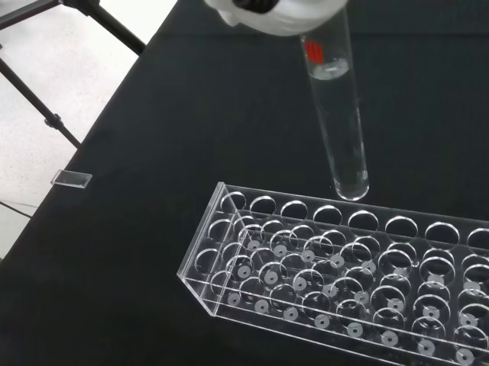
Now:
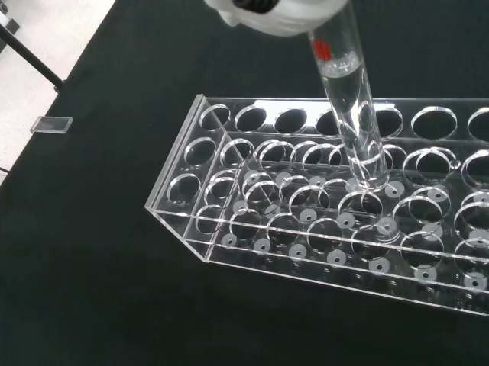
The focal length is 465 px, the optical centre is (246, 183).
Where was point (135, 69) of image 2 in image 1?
[150, 136]
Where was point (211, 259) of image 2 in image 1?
[217, 314]
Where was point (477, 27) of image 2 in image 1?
[436, 138]
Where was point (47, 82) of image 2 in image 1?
[28, 107]
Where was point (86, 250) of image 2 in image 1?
[106, 298]
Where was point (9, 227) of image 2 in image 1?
[32, 271]
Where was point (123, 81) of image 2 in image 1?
[139, 146]
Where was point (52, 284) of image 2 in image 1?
[74, 327]
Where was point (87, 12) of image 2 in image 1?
[74, 41]
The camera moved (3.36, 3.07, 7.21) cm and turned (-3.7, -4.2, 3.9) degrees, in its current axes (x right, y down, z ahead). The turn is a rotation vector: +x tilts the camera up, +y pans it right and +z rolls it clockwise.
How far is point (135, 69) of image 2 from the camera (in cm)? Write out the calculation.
Match in image 1: (150, 136)
Lens distortion: small
With the camera's turn undone = (150, 136) rotated by (3.7, 4.2, -3.9) degrees = (180, 112)
Parallax in x = 180 - 135 = 45 px
Pixels from centre = 180 - 246 = -66 px
Depth = (focal length * move right - pixels from centre * move ahead) / parallax = (465 * 3.36 - (-66) * 7.21) / 45 = (1562.4 - (-475.86)) / 45 = 2038.26 / 45 = 45.3 cm
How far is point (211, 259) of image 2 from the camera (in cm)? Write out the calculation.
Match in image 1: (217, 314)
Lens distortion: small
With the camera's turn undone = (217, 314) rotated by (3.7, 4.2, -3.9) degrees = (259, 282)
Parallax in x = 259 - 211 = 48 px
Pixels from centre = 259 - 246 = 13 px
Depth = (focal length * move right - pixels from centre * move ahead) / parallax = (465 * 3.36 - 13 * 7.21) / 48 = (1562.4 - 93.73) / 48 = 1468.67 / 48 = 30.6 cm
